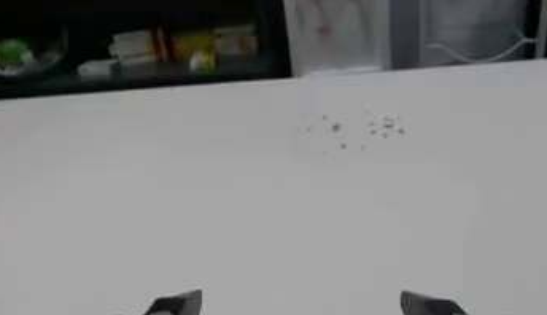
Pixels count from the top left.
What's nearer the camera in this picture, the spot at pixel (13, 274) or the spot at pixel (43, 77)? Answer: The spot at pixel (13, 274)
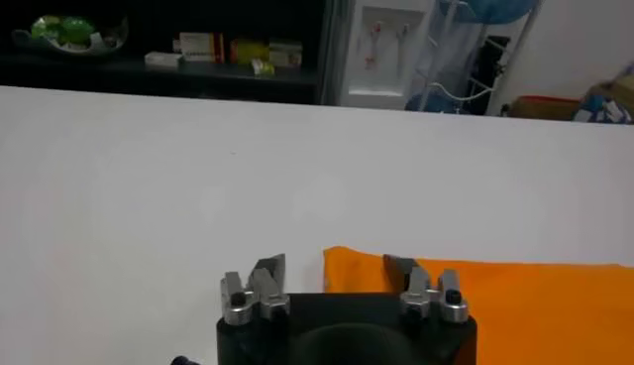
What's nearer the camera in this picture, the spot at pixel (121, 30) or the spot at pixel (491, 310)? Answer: The spot at pixel (491, 310)
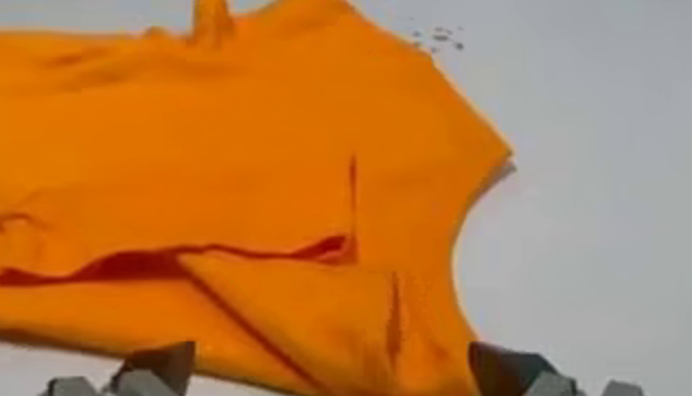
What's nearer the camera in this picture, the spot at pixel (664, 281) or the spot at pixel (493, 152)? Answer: The spot at pixel (664, 281)
